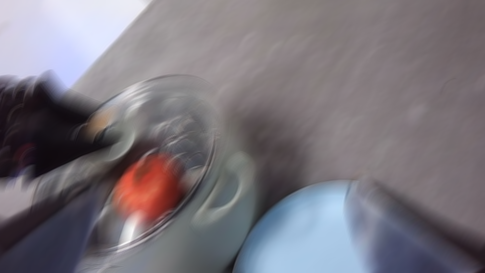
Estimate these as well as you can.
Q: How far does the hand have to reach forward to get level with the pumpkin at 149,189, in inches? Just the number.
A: 10
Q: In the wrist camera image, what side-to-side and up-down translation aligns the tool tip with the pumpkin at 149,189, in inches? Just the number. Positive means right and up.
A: [-3, -6]
